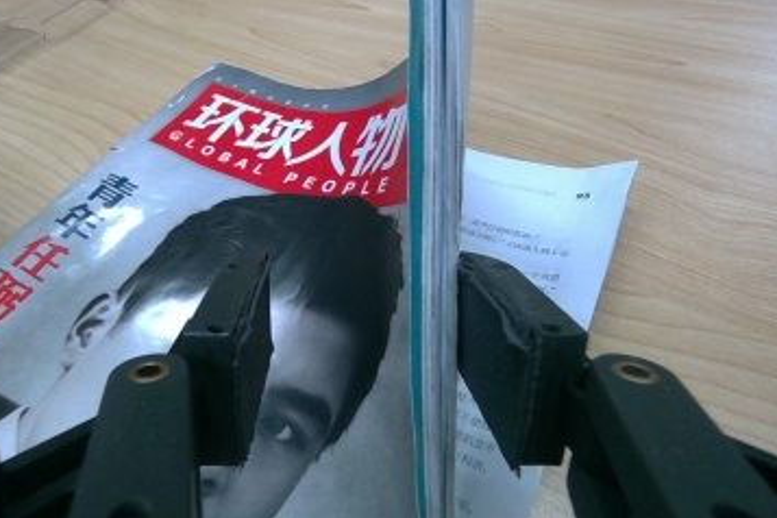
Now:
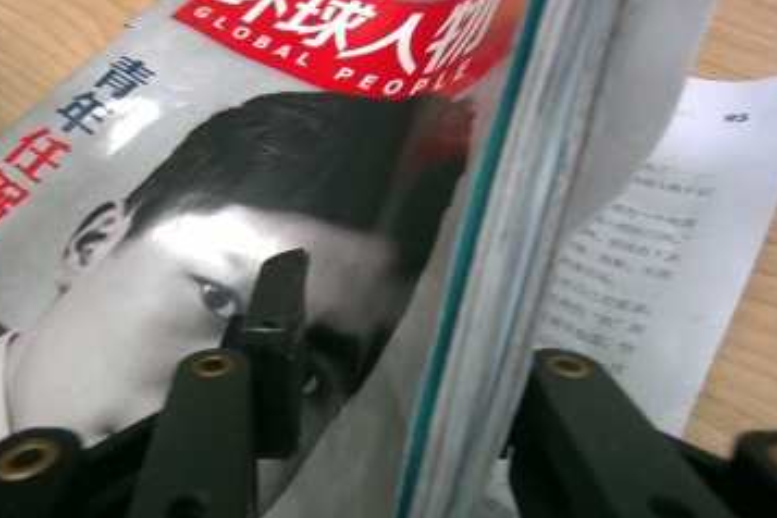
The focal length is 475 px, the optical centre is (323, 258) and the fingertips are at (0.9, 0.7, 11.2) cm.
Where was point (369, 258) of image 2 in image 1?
[324, 333]
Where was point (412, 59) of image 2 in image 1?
[341, 162]
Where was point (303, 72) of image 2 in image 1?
[259, 179]
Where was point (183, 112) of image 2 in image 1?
[163, 216]
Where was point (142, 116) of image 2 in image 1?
[128, 221]
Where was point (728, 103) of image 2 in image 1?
[575, 184]
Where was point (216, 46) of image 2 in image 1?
[187, 162]
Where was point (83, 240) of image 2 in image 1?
[83, 326]
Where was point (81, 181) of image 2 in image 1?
[79, 278]
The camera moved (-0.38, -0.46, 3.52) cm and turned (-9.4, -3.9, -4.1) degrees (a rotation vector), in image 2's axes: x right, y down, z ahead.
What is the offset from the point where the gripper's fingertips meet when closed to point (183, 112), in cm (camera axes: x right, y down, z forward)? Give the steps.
Same point in image 1: (163, 216)
Lens distortion: small
Without the rotation = (163, 216) rotated by (9.4, 3.9, 4.1) degrees = (200, 127)
Disparity in x = 200 - 183 = 17 px
Pixels from centre = 200 - 323 = -123 px
Depth = (focal length * move right - pixels from centre * move ahead) / disparity = (475 * (-0.38) - (-123) * 3.52) / 17 = (-180.5 - (-432.96)) / 17 = 252.46 / 17 = 14.9 cm
Right of the camera = (x - centre x) * depth / focal length = (183 - 323) * 14.9 / 475 = -4.4 cm
Down from the camera = (y - centre y) * depth / focal length = (112 - 258) * 14.9 / 475 = -4.6 cm
From the fingertips = (right, down, depth) - fingertips = (-4.4, -4.6, 14.9) - (0.9, 0.7, 11.2) = (-5.3, -5.3, 3.7) cm
Between the fingers? no
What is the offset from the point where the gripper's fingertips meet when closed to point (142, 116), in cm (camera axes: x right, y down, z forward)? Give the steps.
Same point in image 1: (128, 221)
Lens distortion: small
Without the rotation = (128, 221) rotated by (9.4, 3.9, 4.1) degrees = (166, 130)
Disparity in x = 166 - 142 = 24 px
Pixels from centre = 166 - 323 = -157 px
Depth = (focal length * move right - pixels from centre * move ahead) / disparity = (475 * (-0.38) - (-157) * 3.52) / 24 = (-180.5 - (-552.64)) / 24 = 372.14 / 24 = 15.5 cm
Right of the camera = (x - centre x) * depth / focal length = (142 - 323) * 15.5 / 475 = -5.9 cm
Down from the camera = (y - centre y) * depth / focal length = (116 - 258) * 15.5 / 475 = -4.6 cm
From the fingertips = (right, down, depth) - fingertips = (-5.9, -4.6, 15.5) - (0.9, 0.7, 11.2) = (-6.8, -5.3, 4.3) cm
Between the fingers? no
